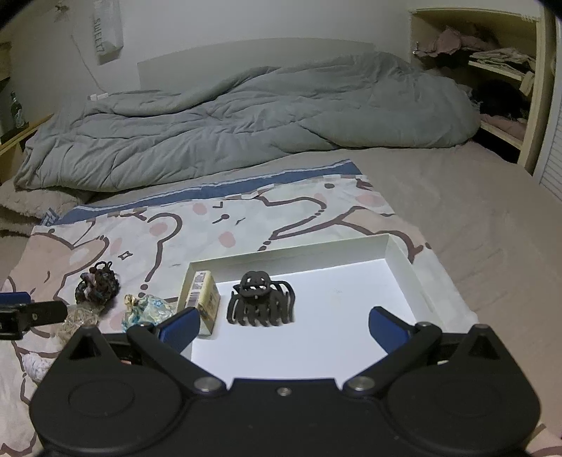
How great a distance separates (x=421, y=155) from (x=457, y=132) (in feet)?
0.817

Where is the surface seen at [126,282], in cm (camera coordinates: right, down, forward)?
(-28.9, 6.9, 40.8)

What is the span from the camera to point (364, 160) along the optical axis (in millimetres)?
717

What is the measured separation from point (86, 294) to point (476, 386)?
468 mm

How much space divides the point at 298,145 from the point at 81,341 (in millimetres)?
784

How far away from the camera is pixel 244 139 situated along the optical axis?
2.409 ft

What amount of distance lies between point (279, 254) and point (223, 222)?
0.191 meters

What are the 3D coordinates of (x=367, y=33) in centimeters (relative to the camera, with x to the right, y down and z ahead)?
(41.2, -106.3, 95.5)

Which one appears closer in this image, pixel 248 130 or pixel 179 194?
pixel 179 194

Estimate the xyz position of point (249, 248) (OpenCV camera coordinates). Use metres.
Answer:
(-0.065, 0.006, 0.462)

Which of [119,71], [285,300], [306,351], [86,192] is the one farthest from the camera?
[119,71]

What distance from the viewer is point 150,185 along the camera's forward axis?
72.2cm

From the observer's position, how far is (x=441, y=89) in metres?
0.772

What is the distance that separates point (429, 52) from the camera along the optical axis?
0.883 m

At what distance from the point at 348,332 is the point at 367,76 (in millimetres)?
1039

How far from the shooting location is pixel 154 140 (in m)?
0.717

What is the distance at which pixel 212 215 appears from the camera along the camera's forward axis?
21.43 inches

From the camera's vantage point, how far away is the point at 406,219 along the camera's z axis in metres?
0.504

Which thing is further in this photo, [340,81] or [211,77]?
[211,77]

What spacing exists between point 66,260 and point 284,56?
3.860ft

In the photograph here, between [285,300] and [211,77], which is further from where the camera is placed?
[211,77]

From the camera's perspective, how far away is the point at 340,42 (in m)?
0.974

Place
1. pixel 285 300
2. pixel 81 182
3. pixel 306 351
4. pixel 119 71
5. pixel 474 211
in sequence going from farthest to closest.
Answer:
pixel 119 71 > pixel 81 182 > pixel 474 211 > pixel 285 300 > pixel 306 351
